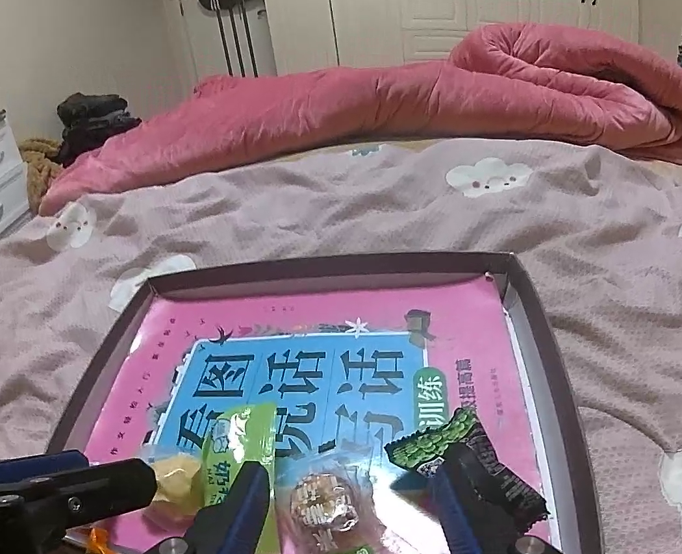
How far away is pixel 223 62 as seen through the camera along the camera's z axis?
9.456 feet

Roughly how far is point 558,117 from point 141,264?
67.4 centimetres

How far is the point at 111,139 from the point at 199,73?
2664mm

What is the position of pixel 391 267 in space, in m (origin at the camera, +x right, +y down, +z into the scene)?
(0.038, -0.008, 0.297)

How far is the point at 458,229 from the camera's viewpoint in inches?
13.12

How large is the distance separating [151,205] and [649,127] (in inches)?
34.49

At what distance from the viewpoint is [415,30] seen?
6.926 feet

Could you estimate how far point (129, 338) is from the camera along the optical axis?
0.285 m

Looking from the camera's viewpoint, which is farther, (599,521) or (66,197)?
(66,197)

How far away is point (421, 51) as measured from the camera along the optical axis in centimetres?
218.7

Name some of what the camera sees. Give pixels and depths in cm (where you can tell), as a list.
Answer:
- dark shallow tray (558, 367): 19.0 cm
- clear wrapped candy (327, 510)
- rolled pink quilt (490, 88): 61.8 cm

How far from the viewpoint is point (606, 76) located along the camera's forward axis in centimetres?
65.1

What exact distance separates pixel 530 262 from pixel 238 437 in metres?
0.254

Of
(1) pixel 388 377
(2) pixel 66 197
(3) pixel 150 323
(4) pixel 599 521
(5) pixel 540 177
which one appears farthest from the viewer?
(2) pixel 66 197

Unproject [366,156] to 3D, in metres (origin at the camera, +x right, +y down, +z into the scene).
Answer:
(0.031, -0.155, 0.491)

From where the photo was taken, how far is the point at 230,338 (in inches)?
11.15

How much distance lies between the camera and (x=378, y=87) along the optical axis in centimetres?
63.5

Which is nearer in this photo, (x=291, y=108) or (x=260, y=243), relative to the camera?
(x=260, y=243)
